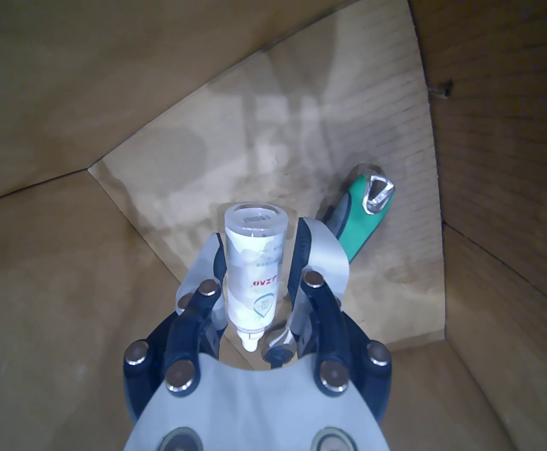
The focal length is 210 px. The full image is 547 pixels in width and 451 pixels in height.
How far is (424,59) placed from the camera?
0.338 ft

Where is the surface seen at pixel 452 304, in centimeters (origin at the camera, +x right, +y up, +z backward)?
(16.1, -7.3, -17.6)

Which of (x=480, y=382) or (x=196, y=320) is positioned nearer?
(x=196, y=320)

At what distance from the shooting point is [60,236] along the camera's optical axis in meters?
0.12

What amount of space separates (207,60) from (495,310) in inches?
8.52

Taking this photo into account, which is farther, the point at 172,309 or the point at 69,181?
the point at 172,309

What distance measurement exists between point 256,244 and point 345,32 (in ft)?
0.40

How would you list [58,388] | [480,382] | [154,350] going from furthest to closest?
[480,382] > [58,388] > [154,350]

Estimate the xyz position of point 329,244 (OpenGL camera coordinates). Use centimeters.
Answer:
(2.8, -1.1, -9.9)

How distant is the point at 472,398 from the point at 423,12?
28.7 centimetres

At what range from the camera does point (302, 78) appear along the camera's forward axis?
0.11 meters

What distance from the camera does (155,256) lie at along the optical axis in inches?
7.00

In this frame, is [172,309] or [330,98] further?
[172,309]

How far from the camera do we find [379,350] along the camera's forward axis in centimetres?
6.7

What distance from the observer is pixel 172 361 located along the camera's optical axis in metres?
0.06

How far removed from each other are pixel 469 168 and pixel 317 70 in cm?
9.8

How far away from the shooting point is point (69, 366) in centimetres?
10.0

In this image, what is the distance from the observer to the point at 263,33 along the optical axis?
0.09 metres

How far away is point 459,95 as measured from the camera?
93 mm

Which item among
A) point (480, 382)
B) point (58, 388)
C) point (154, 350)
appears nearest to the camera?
point (154, 350)

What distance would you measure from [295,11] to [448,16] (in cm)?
6.6

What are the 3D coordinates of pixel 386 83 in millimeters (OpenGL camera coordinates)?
(65, 78, -112)

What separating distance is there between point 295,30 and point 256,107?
0.04 m
